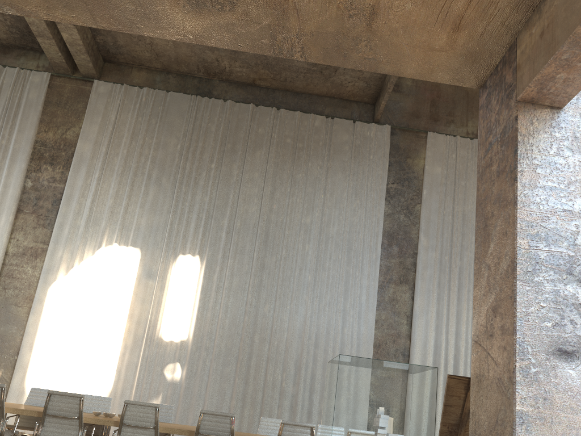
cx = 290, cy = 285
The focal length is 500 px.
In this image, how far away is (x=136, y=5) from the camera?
372cm

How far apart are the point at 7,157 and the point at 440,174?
10.6 m

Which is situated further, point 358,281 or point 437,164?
point 437,164

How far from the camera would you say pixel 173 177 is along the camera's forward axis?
12.1 metres

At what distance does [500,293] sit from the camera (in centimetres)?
325

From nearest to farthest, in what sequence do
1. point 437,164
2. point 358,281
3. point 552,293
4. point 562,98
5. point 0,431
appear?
point 552,293 < point 562,98 < point 0,431 < point 358,281 < point 437,164

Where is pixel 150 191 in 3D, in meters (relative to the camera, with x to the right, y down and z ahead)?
(-3.38, -2.26, 12.02)

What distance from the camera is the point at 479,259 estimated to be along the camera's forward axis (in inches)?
144

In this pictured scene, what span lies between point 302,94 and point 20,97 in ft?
23.3

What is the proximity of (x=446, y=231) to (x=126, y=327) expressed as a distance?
26.0ft

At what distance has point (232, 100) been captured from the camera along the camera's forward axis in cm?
1285

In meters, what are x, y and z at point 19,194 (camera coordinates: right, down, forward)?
(-6.42, -2.15, 11.81)

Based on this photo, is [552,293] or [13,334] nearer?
[552,293]

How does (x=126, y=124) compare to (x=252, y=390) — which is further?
(x=126, y=124)

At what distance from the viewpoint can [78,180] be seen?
39.2 feet

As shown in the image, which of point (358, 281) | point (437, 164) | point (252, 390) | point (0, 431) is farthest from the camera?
point (437, 164)

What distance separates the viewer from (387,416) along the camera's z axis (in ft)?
100

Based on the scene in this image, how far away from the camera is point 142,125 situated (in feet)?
40.7

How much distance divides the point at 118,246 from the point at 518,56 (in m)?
9.91

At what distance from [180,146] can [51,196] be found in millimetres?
3289

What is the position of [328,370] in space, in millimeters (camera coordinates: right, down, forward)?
(2890, 6408, 37630)

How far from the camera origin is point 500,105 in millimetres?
3677

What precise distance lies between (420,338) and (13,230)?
9863 millimetres
